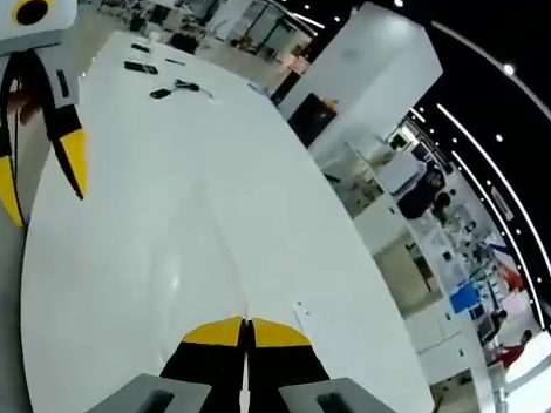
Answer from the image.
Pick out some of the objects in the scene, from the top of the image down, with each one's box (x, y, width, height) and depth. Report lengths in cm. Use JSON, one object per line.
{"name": "black monitor", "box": [149, 5, 21, 20], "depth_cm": 375.0}
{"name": "black cable", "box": [150, 79, 65, 21], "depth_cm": 86.2}
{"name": "black monitor", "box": [288, 93, 48, 54], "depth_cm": 271.6}
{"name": "white cabinet", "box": [354, 194, 53, 62], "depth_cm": 225.0}
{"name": "white cabinet", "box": [406, 296, 54, 57], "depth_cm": 158.9}

